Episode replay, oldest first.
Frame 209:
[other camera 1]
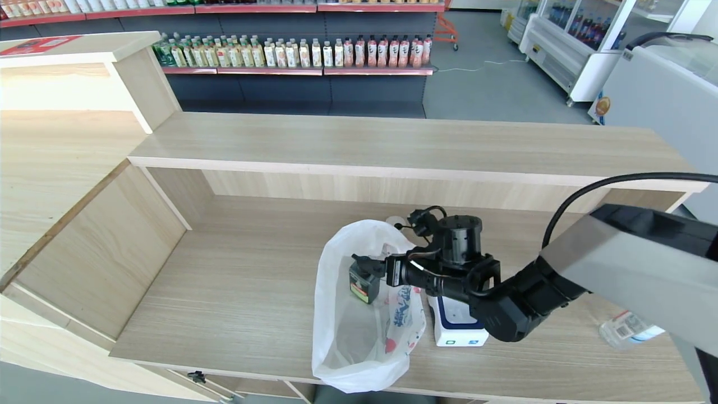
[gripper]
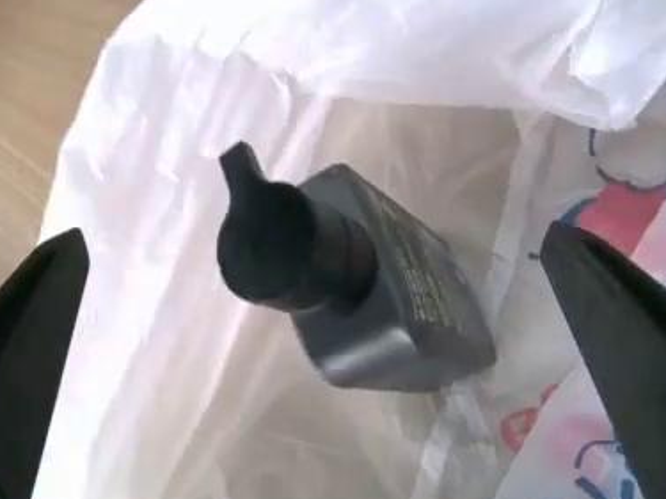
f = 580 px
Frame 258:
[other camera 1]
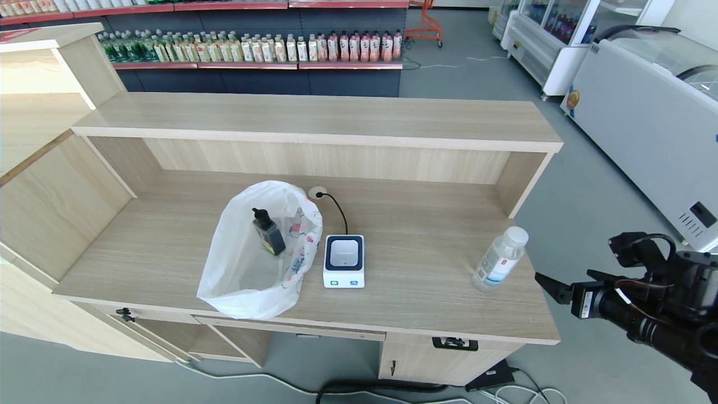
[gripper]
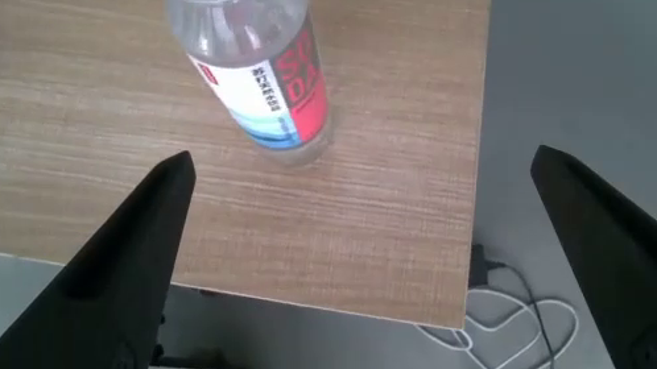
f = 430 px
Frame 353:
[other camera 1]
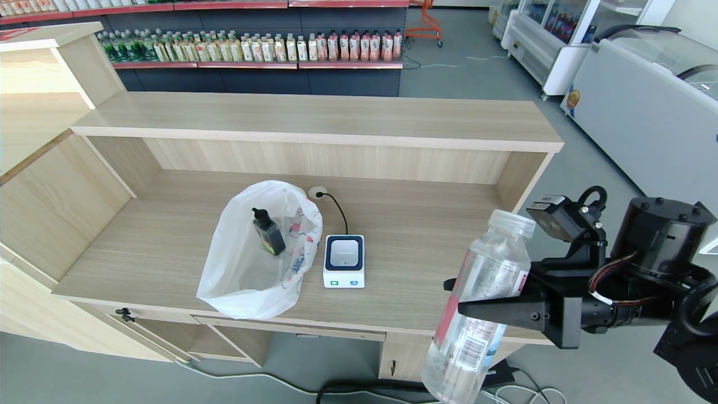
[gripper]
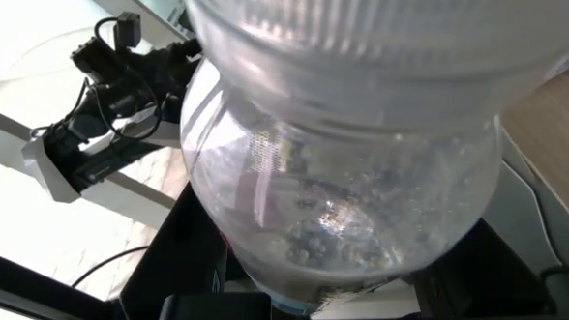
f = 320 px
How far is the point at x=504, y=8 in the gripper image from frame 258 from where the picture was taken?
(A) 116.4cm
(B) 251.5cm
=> (A) 116.4cm
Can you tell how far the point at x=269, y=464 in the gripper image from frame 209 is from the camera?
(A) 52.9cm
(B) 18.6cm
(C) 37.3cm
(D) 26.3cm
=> (D) 26.3cm
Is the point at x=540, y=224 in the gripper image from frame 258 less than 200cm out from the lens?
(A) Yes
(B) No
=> (A) Yes
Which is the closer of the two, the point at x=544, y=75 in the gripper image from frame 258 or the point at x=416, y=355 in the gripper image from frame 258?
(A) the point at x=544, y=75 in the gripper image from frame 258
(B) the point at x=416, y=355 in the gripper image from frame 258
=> (B) the point at x=416, y=355 in the gripper image from frame 258
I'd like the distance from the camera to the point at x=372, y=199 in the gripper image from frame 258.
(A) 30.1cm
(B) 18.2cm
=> (A) 30.1cm
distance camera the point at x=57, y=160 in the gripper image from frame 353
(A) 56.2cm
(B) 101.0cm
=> (A) 56.2cm
